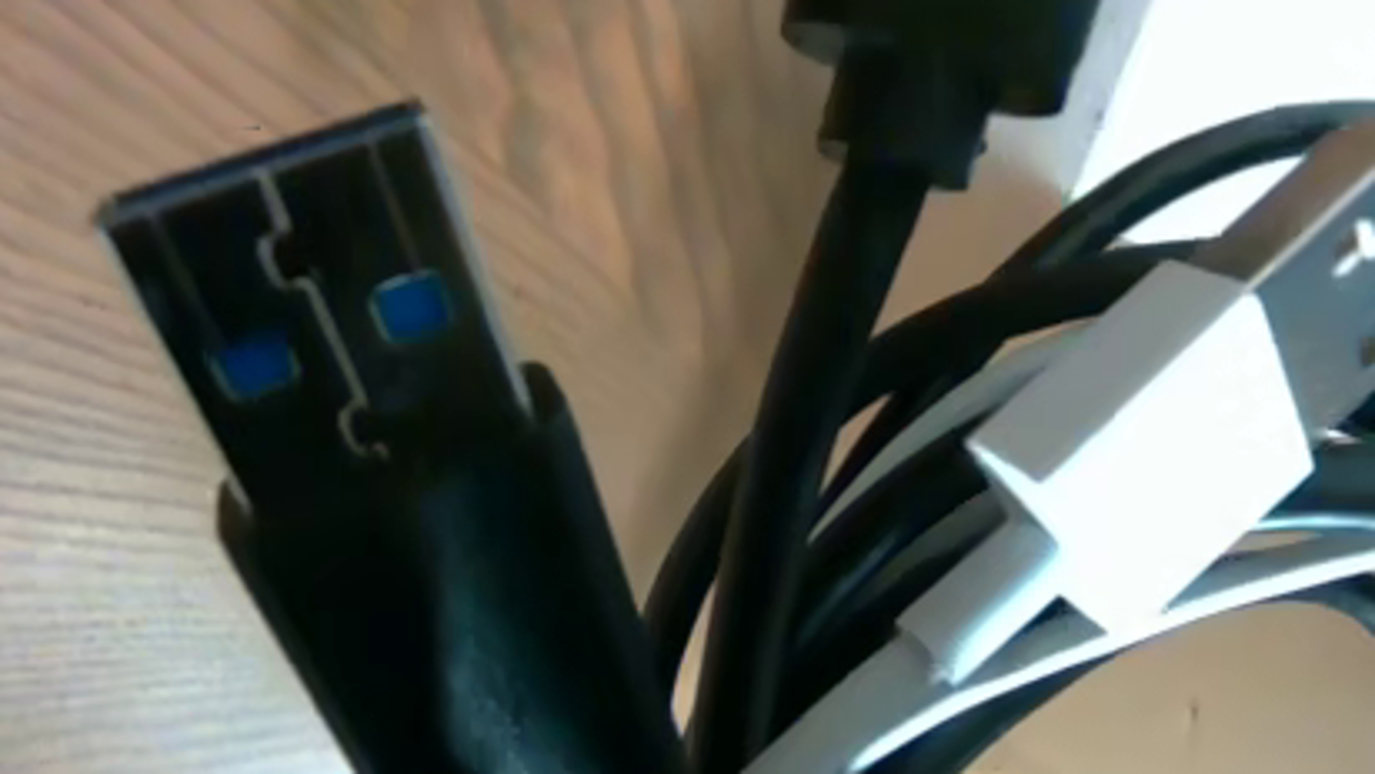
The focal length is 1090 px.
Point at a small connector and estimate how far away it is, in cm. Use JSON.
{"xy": [1143, 452], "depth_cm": 7.4}
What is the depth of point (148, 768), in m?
0.253
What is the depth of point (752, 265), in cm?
36.4
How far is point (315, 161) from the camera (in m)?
0.061
